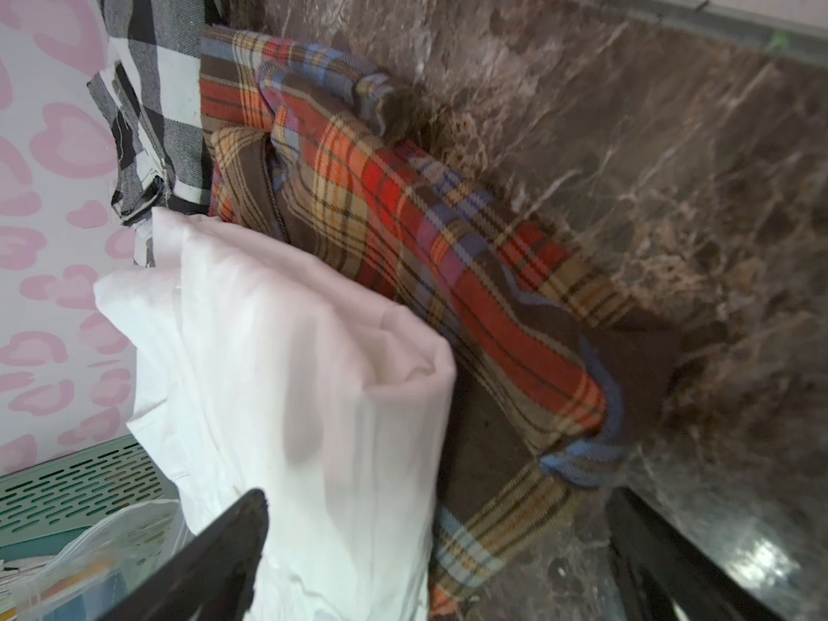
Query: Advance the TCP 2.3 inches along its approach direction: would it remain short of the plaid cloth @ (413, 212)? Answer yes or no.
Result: no
